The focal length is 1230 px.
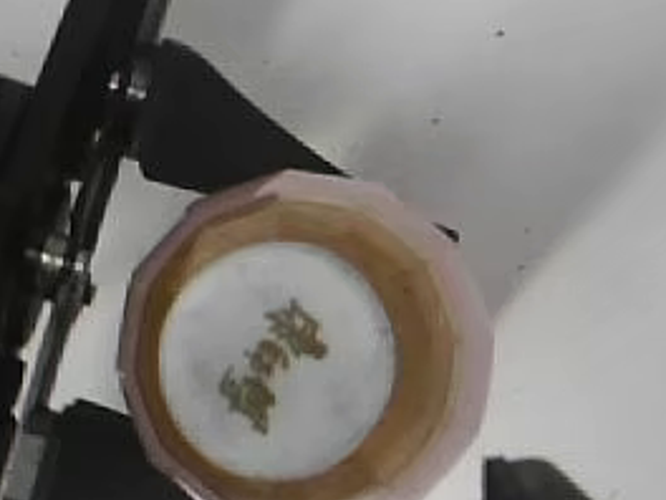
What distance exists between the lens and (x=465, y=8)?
0.367 m

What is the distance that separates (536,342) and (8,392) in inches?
6.90

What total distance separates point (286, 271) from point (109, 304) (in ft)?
0.768

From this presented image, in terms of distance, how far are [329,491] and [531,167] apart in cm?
20.6

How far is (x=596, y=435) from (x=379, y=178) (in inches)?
3.79

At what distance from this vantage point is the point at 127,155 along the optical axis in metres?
0.237

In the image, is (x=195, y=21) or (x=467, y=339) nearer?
(x=467, y=339)

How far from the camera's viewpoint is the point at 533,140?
0.363 meters

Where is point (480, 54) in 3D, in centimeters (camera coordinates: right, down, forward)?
(4.3, -5.7, 36.6)

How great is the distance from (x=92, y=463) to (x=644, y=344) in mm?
188

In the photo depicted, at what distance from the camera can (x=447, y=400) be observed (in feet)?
0.593

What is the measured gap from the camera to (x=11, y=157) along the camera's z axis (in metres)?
0.214

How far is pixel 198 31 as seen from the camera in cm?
37.2

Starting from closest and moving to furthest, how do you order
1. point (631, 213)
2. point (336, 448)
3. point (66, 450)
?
point (336, 448), point (66, 450), point (631, 213)

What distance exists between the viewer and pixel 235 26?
0.371 meters

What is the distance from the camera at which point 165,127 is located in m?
0.229

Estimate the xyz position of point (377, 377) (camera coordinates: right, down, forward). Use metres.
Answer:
(0.005, 0.015, 0.142)

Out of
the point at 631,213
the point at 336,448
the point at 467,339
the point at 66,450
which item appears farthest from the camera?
the point at 631,213

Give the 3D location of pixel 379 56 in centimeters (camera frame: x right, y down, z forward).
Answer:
(1.3, -5.7, 36.8)

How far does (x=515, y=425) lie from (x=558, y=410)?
0.042ft

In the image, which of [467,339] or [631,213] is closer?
[467,339]

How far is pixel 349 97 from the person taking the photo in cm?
36.8
